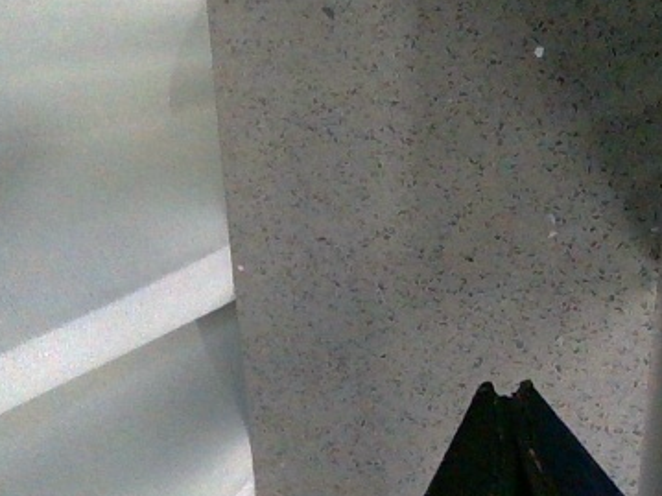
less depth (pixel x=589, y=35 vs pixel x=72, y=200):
Pixel x=589, y=35
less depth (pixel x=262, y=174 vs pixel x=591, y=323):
Pixel x=591, y=323
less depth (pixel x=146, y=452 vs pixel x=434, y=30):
Pixel x=434, y=30
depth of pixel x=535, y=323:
312 mm
